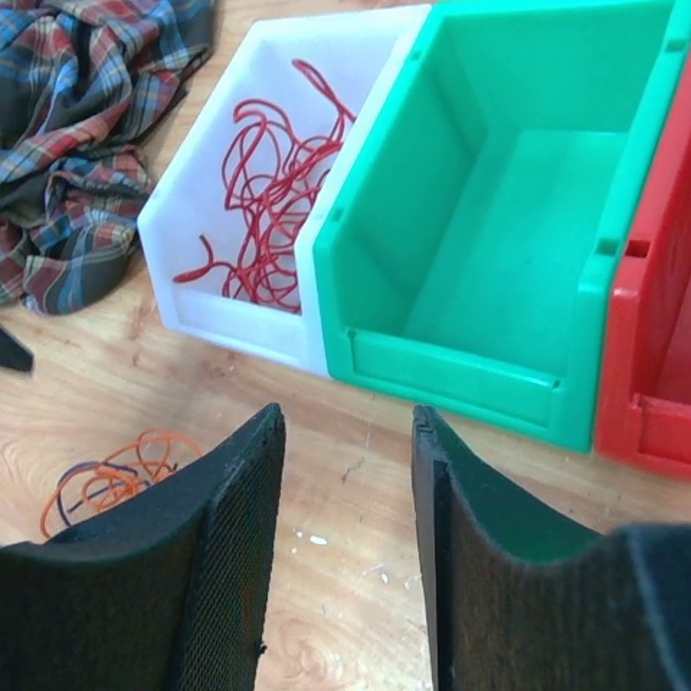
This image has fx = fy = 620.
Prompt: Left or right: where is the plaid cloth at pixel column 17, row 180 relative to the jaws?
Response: left

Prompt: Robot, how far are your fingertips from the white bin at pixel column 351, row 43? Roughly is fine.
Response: around 10 inches

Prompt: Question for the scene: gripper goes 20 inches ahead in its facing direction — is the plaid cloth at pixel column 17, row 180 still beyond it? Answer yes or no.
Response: no

